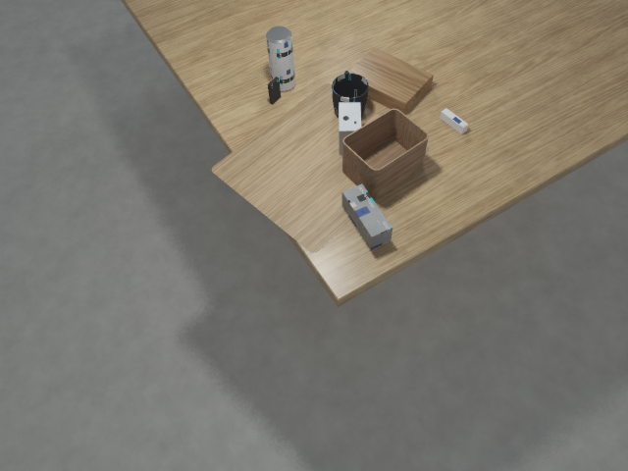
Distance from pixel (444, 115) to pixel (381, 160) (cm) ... 17
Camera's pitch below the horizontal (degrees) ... 57
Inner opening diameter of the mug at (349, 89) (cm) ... 7
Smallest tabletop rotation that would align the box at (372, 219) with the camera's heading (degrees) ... 23
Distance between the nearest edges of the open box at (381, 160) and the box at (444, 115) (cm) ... 11
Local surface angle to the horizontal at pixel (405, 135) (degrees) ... 90
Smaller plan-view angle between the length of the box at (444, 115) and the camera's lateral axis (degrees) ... 51
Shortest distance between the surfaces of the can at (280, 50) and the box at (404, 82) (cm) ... 11
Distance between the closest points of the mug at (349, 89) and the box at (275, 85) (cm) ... 12
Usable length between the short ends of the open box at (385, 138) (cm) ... 13
